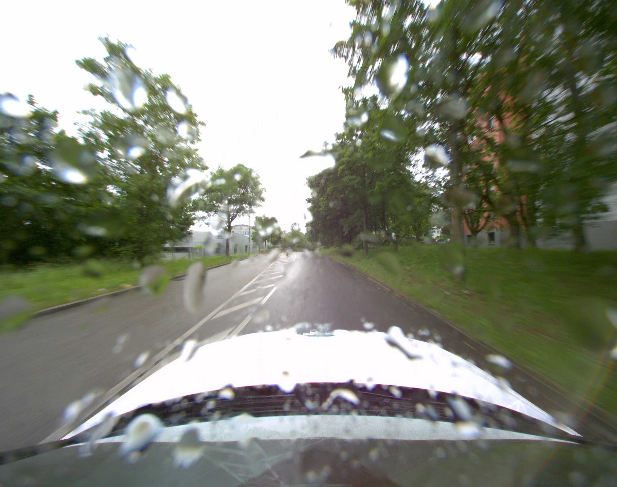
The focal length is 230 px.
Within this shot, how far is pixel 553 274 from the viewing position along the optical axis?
621cm

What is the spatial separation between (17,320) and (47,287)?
2491 millimetres

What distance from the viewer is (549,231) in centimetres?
563

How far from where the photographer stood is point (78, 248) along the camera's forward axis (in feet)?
79.9

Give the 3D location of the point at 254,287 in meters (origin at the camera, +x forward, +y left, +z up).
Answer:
(7.92, 2.01, -1.53)

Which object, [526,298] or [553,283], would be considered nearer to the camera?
[526,298]

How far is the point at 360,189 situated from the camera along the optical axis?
1540 centimetres

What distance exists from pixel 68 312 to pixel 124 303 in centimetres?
104

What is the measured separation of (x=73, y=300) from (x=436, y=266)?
1173 cm

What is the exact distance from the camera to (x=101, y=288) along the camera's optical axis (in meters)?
7.40

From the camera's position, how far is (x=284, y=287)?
7.91m

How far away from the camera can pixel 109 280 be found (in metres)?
8.72

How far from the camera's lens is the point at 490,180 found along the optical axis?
26.8 metres

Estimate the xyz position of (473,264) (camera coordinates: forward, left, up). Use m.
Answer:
(8.02, -5.57, -0.76)

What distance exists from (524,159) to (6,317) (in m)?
11.6

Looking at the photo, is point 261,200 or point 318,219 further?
point 318,219

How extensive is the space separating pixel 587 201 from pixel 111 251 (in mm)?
33934

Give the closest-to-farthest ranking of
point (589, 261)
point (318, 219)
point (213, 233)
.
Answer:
point (589, 261) → point (318, 219) → point (213, 233)

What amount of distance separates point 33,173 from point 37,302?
14325 mm

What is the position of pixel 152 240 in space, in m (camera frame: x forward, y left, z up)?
(13.60, 9.46, 0.10)

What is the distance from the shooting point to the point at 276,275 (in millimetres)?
10879

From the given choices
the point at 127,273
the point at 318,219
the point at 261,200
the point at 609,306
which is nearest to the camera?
the point at 609,306

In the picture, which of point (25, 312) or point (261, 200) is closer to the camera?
point (25, 312)
